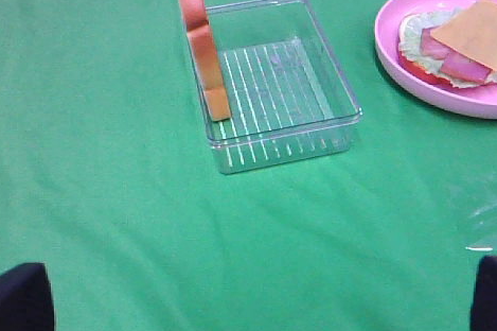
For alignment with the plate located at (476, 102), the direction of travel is right.
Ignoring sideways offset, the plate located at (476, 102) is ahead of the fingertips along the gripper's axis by 35 cm.
